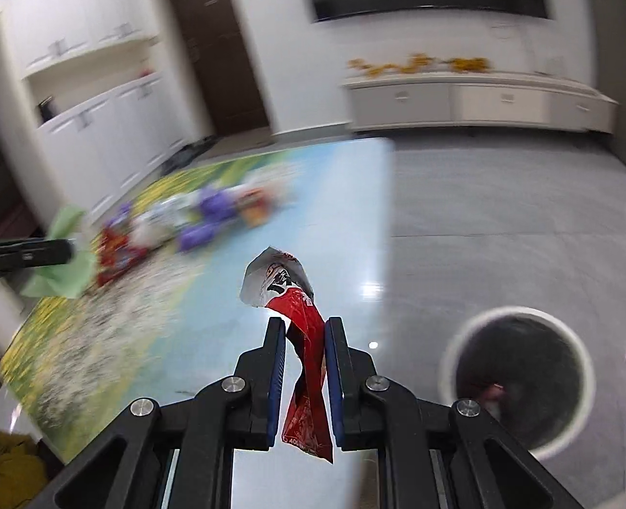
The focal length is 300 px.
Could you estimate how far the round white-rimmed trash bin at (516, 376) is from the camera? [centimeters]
around 42.7 cm

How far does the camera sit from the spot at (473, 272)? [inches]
around 31.6 in

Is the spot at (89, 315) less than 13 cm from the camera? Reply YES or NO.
NO

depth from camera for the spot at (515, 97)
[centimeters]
around 122.0 cm

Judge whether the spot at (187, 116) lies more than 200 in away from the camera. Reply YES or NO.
NO

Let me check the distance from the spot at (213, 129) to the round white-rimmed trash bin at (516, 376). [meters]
around 3.197 m

